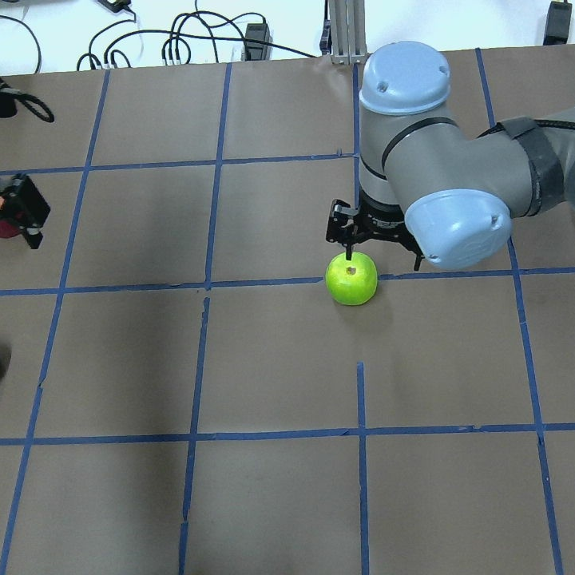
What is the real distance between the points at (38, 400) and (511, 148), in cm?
75.8
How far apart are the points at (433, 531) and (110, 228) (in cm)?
69.7
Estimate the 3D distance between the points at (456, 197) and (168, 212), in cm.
65.3
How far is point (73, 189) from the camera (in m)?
0.987
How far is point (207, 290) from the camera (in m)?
0.892
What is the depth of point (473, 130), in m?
0.988
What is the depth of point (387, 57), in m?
0.474
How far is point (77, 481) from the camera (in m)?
0.777
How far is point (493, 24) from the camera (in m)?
1.205
